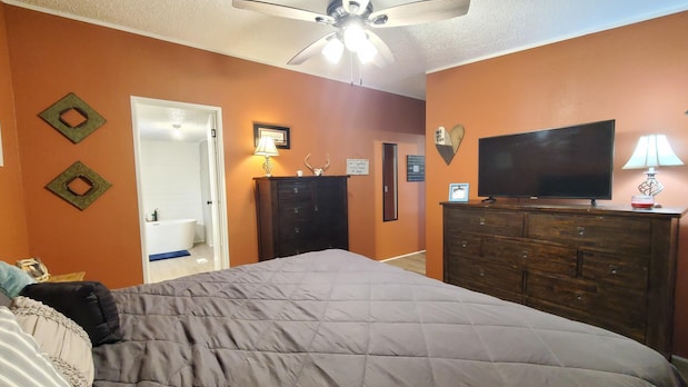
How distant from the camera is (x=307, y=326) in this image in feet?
3.60

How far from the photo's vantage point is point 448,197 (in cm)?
330

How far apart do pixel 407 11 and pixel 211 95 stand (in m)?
2.04

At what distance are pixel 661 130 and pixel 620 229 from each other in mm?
889

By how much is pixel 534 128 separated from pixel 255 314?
2858 millimetres

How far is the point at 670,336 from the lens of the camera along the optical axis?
1798 millimetres

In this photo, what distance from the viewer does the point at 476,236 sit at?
2626mm

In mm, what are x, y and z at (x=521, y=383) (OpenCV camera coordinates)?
(473, 503, 754)

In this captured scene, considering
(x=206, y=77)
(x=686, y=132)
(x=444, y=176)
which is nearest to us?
(x=686, y=132)

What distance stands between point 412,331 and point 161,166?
21.3ft

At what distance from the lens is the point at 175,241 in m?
5.20

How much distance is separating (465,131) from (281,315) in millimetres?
2784

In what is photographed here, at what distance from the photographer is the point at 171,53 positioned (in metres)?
2.62

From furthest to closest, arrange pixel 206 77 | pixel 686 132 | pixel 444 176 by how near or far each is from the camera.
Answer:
pixel 444 176, pixel 206 77, pixel 686 132

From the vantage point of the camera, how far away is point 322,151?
11.9ft

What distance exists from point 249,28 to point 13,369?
2.49 m

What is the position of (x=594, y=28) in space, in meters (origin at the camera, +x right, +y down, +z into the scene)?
(2.05, -1.35, 2.34)

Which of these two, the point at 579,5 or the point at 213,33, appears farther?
the point at 213,33

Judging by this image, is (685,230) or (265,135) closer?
(685,230)

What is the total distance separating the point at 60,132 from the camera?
7.21 feet

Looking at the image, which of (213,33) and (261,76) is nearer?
(213,33)

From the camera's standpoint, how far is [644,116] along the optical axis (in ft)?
7.06

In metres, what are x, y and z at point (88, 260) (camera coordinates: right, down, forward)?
(-2.06, 0.54, 2.33)
